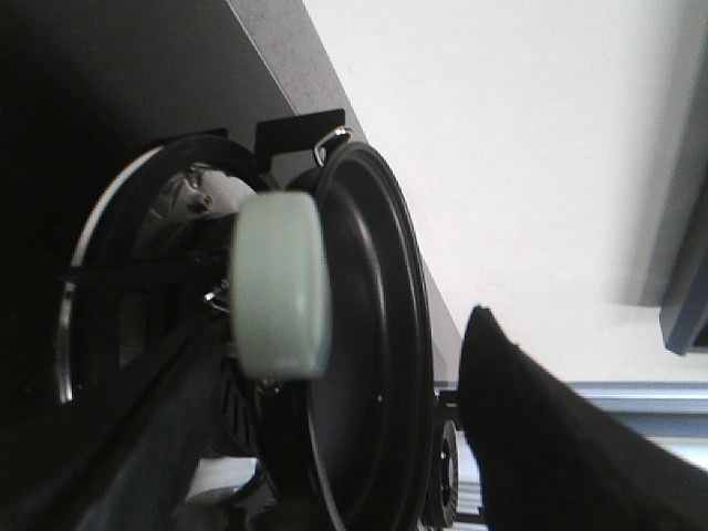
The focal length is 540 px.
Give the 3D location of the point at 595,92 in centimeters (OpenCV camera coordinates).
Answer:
(19.8, -12.2, 45.0)

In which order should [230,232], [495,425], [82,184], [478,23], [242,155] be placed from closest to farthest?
[495,425]
[82,184]
[230,232]
[242,155]
[478,23]

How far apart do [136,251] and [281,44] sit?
0.217 meters

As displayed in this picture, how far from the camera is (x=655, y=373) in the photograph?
1.048 metres

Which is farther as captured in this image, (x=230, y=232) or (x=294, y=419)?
(x=230, y=232)

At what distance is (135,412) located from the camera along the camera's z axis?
0.255 ft

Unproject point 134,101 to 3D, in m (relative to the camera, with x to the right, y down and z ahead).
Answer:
(-0.090, -0.057, 0.222)

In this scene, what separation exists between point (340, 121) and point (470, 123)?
10.29 inches

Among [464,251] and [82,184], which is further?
[464,251]

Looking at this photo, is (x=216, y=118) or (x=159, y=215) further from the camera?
(x=216, y=118)

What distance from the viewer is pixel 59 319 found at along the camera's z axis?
0.578 ft

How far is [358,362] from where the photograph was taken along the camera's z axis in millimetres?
270

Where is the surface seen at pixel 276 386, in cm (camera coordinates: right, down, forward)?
(-2.2, 4.1, 15.4)

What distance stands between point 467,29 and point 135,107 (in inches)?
10.85

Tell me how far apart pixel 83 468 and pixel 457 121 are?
47.0cm

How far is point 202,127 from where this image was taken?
267 millimetres

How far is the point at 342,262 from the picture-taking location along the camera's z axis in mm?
258

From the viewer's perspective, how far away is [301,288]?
0.096m

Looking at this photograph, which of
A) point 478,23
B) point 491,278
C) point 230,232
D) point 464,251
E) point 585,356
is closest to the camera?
point 230,232

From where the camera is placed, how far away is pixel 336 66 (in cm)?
45.4

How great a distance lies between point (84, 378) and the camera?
0.569ft

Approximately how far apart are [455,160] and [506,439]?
47.3 centimetres
